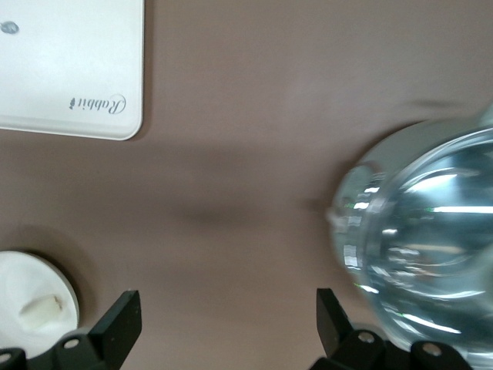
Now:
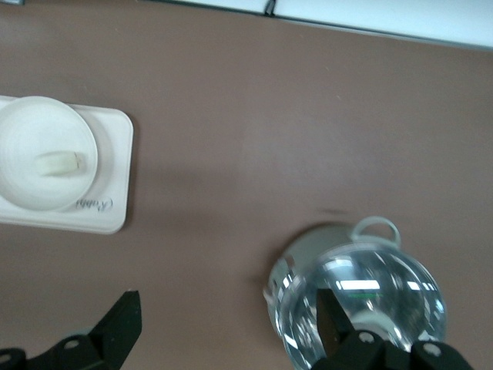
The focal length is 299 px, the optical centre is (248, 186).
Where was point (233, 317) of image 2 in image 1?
[284, 253]
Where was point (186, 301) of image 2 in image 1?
[222, 231]
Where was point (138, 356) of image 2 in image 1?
[167, 295]
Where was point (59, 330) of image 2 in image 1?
[78, 260]
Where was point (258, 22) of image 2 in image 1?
out of view
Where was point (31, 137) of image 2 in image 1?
[17, 15]
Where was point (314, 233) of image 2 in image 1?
[408, 130]
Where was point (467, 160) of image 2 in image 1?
out of view
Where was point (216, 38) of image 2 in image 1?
out of view
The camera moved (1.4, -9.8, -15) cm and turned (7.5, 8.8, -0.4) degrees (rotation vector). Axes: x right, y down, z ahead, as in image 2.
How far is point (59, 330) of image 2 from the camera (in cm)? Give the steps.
Same point in image 1: (78, 260)
Lens distortion: small
Corrected for the turn = (78, 260) rotated by (-7.5, -8.8, 0.4) degrees = (0, 313)
Disparity in x = 0 − 59 = -59 px
Pixels from centre = 0 − 248 = -248 px
Depth = (focal length × move right − pixels from centre × move ahead) ÷ disparity = (299 × 1.4 − (-248) × (-15)) ÷ (-59) = (418.6 − 3720) ÷ (-59) = -3301.4 ÷ (-59) = 56.0 cm
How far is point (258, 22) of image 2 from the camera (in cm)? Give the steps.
Same point in image 1: out of view, so can't triangulate
Depth ≈ 53.1 cm
